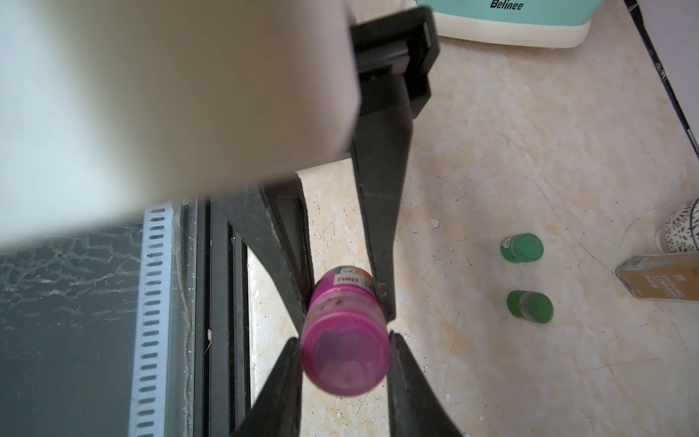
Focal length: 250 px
> Project the centers of the magenta paint jar at x=346, y=348 and the green jar at x=522, y=246 onto the image's horizontal axis. Which end of the resulting interval, right or left, comes from the green jar at x=522, y=246?
Right.
> If the wrist camera rolled 180 degrees about its lens axis, on which side of the green jar at x=522, y=246 would the magenta paint jar at x=346, y=348 appear, right or left?
Right.
